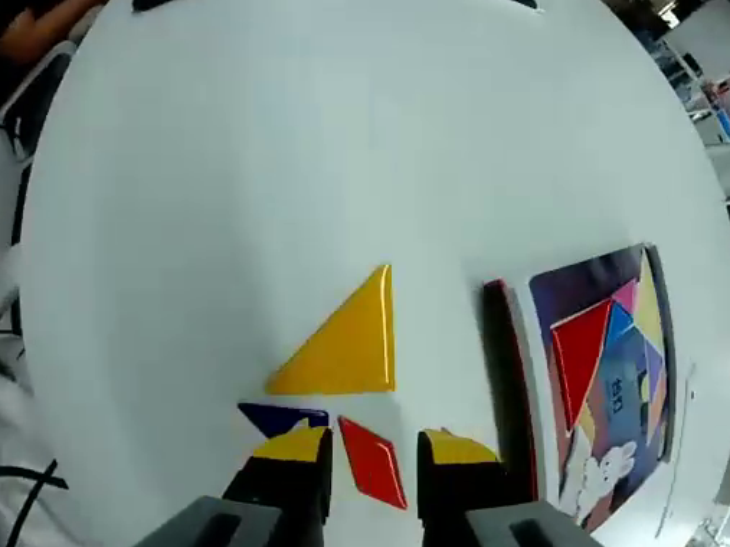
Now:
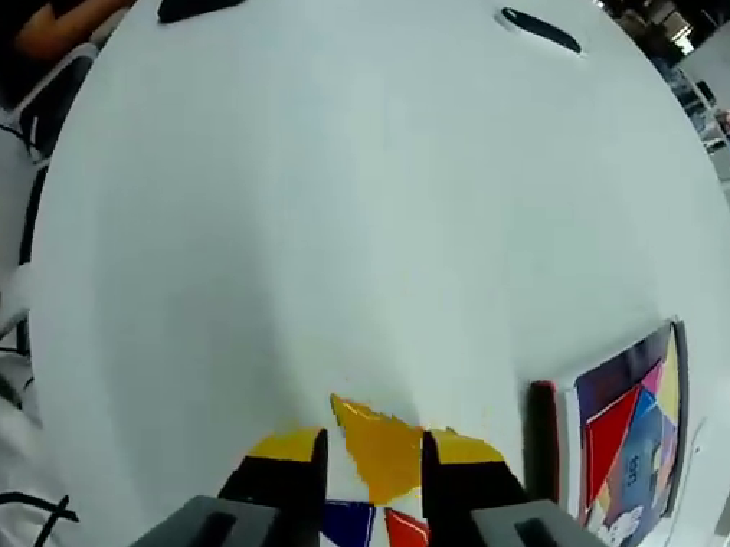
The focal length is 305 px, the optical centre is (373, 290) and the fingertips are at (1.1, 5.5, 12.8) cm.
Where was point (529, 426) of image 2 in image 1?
[487, 334]
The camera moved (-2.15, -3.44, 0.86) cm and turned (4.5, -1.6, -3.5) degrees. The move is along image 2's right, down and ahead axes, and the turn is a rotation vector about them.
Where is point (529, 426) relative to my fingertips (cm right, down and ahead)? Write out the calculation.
Match in image 1: (487, 334)
Lens distortion: too large to triangulate
Depth by eye ≈ 13.4 cm
Right of the camera ≈ 8.2 cm
Down from the camera ≈ 7.2 cm
Offset = (right, down, depth) - fingertips = (8.2, 7.2, 13.4) - (1.1, 5.5, 12.8) = (7.1, 1.7, 0.6) cm
Would closing now pinch that exact spot? no
